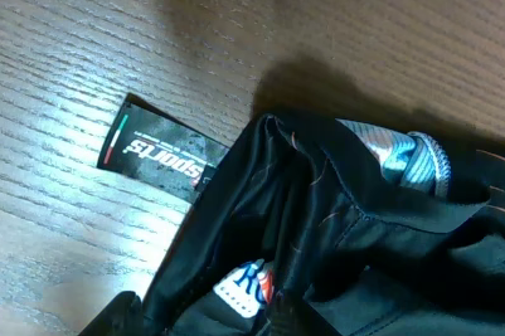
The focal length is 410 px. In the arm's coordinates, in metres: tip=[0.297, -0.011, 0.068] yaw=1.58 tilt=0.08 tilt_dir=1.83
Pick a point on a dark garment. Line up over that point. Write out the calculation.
Dark garment: at (432, 237)
Going straight down, the gripper lands at: (191, 165)
Gap right in the image ≈ 0.095 m
Gap up in the image ≈ -0.023 m
Image right, in the arm's axes = (cos(yaw), sin(yaw)) = (cos(1.58), sin(1.58)) = (-0.009, 1.000)
Image up, in the arm's axes = (-sin(yaw), cos(yaw)) = (-1.000, -0.009)
Move = gap right * image right + gap up * image up = 0.095 * (-0.009, 1.000) + (-0.023) * (-1.000, -0.009) = (0.022, 0.095) m
New position = tip + move = (0.297, -0.011) + (0.022, 0.095) = (0.319, 0.084) m
Distance to move = sqrt(0.022^2 + 0.095^2) = 0.098 m
Lined up before moving (within 0.02 m)? 0.098 >= 0.02, so no
